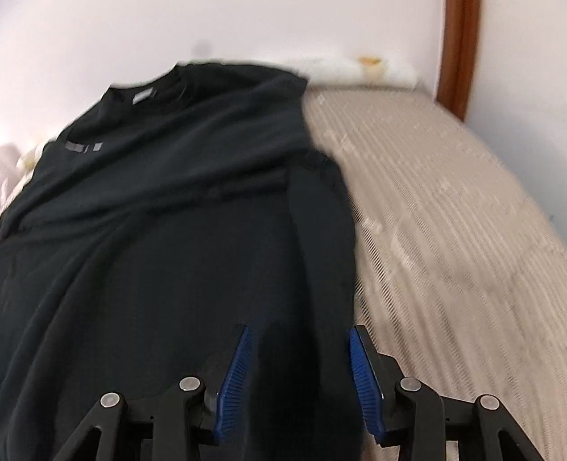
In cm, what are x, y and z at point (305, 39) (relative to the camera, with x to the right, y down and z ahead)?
(3.5, -36.0, 41.9)

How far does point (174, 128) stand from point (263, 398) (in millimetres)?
298

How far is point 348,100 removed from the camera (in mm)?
399

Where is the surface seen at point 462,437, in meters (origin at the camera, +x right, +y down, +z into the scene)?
(0.055, 0.061, 0.051)

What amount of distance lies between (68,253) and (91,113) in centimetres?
37.6

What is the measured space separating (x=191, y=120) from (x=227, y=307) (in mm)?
242

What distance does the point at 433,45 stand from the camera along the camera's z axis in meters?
0.405

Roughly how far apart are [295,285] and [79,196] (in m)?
0.261

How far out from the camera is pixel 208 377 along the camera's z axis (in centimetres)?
7.6

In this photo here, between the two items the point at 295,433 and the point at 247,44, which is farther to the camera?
the point at 247,44

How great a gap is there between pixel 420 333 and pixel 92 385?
0.204 meters

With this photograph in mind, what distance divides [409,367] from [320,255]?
3.49 inches

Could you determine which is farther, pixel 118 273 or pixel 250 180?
pixel 250 180

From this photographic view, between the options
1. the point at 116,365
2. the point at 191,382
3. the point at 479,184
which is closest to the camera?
the point at 191,382

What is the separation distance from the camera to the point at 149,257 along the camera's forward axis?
182 millimetres

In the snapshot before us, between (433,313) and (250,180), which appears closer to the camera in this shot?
(433,313)

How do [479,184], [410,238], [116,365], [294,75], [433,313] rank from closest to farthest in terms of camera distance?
[116,365] → [433,313] → [410,238] → [479,184] → [294,75]

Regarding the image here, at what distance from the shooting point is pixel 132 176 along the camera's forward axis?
0.820ft

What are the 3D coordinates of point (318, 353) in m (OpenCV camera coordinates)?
(0.018, 0.062, 0.128)

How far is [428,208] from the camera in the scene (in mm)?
219

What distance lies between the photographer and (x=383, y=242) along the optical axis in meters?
0.194

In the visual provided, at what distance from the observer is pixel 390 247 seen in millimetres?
191

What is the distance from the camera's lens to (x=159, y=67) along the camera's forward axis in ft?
1.407
